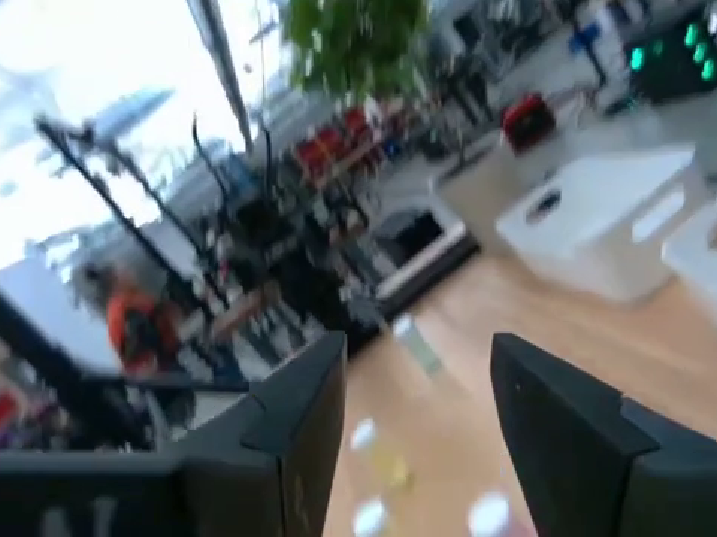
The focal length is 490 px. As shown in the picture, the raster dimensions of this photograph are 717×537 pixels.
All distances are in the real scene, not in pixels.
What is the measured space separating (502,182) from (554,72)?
340.4cm

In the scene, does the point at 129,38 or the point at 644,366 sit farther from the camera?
the point at 129,38

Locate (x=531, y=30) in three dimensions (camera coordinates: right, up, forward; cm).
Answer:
(129.5, 178.4, 354.3)

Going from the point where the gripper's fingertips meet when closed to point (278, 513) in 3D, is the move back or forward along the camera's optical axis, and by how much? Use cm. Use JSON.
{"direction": "back", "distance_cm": 5.3}

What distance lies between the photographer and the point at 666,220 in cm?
40.3

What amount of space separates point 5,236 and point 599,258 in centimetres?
389.1

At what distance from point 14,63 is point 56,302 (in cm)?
215.1

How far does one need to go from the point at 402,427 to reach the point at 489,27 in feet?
12.205

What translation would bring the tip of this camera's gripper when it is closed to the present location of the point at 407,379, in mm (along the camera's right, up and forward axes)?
(45, -117, 477)

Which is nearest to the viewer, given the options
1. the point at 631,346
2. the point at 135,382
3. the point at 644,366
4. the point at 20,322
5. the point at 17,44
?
the point at 644,366

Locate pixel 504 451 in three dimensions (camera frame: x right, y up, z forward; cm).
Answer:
(11.7, -14.6, 38.1)

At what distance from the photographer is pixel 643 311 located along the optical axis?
1.314 ft

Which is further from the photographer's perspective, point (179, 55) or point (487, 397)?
point (179, 55)

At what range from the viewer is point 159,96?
355.2 centimetres

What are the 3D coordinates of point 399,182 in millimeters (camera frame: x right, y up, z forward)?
(304, 629, 3530)

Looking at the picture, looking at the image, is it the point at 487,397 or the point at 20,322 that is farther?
the point at 20,322

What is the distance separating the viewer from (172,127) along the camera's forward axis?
11.774ft

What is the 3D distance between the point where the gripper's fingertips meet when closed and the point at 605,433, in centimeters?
5.0

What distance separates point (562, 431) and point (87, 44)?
4201 millimetres

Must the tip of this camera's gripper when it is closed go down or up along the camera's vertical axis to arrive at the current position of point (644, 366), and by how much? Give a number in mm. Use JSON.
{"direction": "down", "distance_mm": 55}

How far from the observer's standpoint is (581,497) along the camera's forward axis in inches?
2.69

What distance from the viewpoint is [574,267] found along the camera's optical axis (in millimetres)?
453

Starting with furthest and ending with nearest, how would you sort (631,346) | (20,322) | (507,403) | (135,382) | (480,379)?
(135,382) → (20,322) → (480,379) → (631,346) → (507,403)

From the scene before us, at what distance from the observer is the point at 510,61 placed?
3592mm

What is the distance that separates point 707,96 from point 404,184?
73.94 inches

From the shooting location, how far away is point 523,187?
682 mm

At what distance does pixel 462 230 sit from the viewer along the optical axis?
2.792ft
